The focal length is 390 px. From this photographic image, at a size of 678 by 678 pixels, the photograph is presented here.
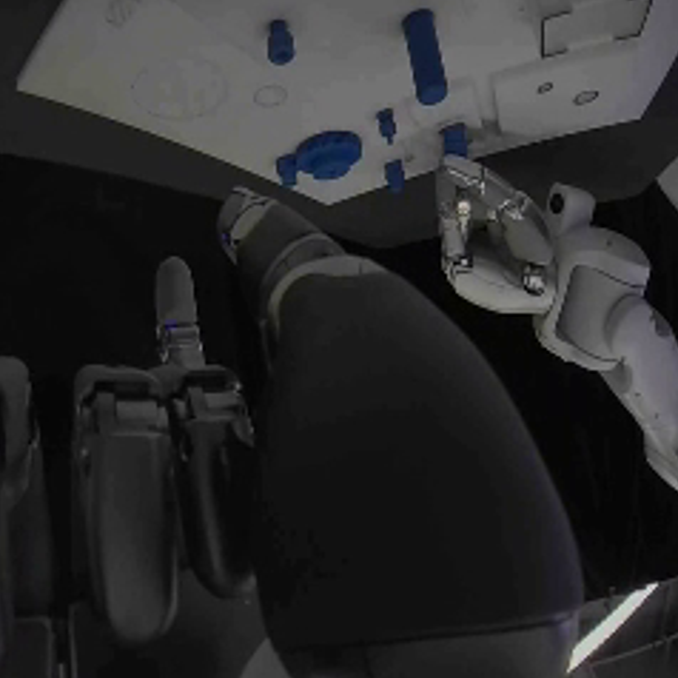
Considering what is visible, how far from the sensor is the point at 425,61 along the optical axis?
0.169 metres

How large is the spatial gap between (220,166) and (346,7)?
0.216 meters

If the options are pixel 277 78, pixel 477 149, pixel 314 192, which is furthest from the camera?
pixel 314 192

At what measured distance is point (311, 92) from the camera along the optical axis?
0.245 m

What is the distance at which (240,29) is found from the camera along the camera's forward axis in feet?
0.508

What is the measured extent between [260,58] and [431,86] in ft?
0.294

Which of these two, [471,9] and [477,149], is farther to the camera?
[477,149]

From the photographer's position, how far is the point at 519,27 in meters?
0.202

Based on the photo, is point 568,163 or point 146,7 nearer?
point 146,7

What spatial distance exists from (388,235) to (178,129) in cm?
57.9

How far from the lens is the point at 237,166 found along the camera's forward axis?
33.8 cm

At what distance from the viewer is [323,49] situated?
185 millimetres

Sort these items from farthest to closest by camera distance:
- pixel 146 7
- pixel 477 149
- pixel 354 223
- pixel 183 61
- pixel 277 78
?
1. pixel 354 223
2. pixel 477 149
3. pixel 277 78
4. pixel 183 61
5. pixel 146 7

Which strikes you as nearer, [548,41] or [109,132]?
[548,41]

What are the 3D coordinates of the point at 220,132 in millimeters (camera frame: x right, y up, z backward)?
(-89, 130, -270)

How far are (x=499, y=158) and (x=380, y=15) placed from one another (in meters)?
0.322

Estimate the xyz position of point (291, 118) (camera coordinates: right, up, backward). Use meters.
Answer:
(-0.033, 0.137, -0.275)

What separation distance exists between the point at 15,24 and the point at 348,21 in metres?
0.170

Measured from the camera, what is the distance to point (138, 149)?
0.881 ft

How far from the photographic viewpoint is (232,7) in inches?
5.48

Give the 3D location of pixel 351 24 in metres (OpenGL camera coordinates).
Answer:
(0.011, 0.126, -0.168)

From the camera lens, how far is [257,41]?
0.543ft

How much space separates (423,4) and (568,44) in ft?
0.329
